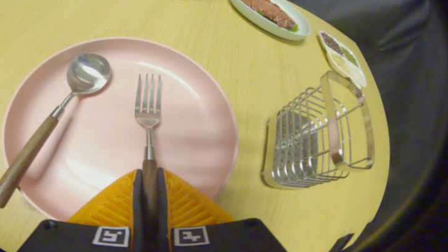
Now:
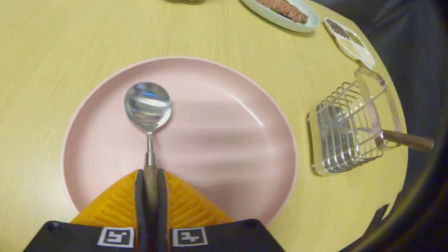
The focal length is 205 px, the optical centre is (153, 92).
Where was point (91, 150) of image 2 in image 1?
[35, 113]
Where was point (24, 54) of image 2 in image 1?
[11, 27]
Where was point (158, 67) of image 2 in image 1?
[114, 45]
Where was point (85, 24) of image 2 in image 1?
[70, 6]
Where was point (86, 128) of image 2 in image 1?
[36, 92]
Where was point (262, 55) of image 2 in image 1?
[234, 53]
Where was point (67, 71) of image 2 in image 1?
[40, 45]
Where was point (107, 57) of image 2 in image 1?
[78, 37]
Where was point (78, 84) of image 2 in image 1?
[46, 56]
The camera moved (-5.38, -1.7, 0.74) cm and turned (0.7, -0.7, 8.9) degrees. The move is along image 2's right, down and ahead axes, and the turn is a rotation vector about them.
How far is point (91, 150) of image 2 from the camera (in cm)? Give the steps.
Match in image 1: (35, 113)
Lens distortion: too large to triangulate
Depth ≈ 17.4 cm
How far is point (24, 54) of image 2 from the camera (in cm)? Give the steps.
Match in image 1: (11, 27)
Lens distortion: too large to triangulate
Depth ≈ 26.2 cm
